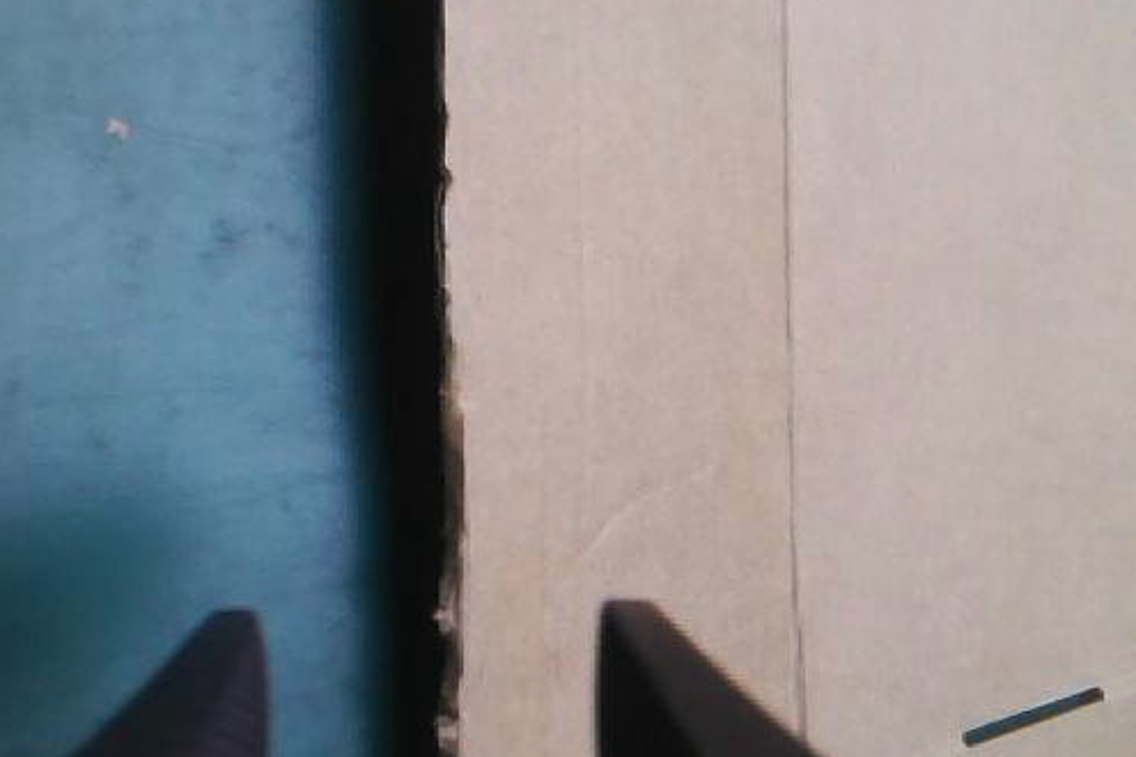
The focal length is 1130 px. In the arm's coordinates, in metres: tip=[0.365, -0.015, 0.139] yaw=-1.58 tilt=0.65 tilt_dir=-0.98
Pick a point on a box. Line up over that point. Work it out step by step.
Box: pixel (802, 356)
Going straight down, the gripper lands at: (199, 591)
Error right in the picture ≈ 0.145 m
Error up in the picture ≈ 0.035 m
Picture right, in the arm's axes = (cos(yaw), sin(yaw)) = (cos(-1.58), sin(-1.58)) = (-0.009, -1.000)
Picture up, in the arm's axes = (-sin(yaw), cos(yaw)) = (1.000, -0.009)
Move = error right × picture right + error up × picture up = 0.145 × (-0.009, -1.000) + 0.035 × (1.000, -0.009) = (0.034, -0.145) m
New position = tip + move = (0.365, -0.015) + (0.034, -0.145) = (0.399, -0.160) m
Distance to move = √(0.034² + (-0.145)²) = 0.149 m
Lined up already (within 0.02 m)? 0.149 ≥ 0.02, so no
